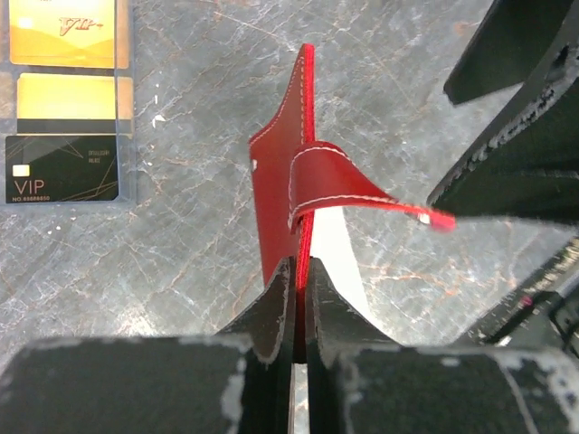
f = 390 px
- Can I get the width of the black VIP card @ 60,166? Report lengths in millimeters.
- Around 51mm.
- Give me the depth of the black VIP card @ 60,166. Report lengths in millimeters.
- Around 299mm.
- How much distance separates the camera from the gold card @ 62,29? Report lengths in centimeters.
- Around 31.8cm.
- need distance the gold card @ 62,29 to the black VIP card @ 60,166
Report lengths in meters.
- Around 0.117m.
